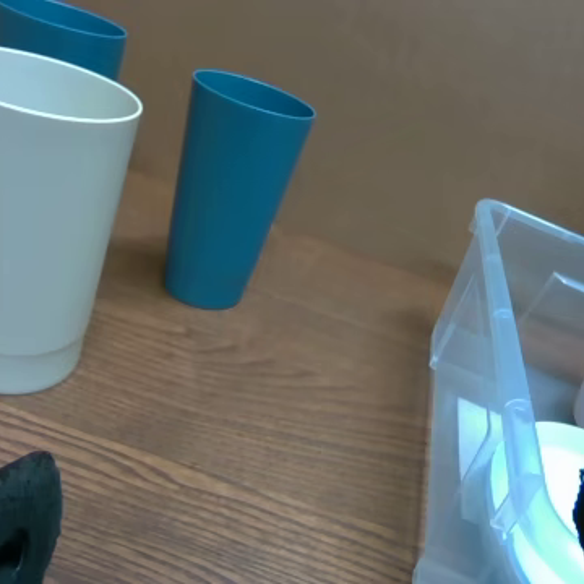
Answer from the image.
After a left-right mirror of this image, would the part of the container at (553,300) sit in the right or left half?
Left.
If the photo were flipped vertically, which side would the container at (553,300) be on, left or right?
Right.
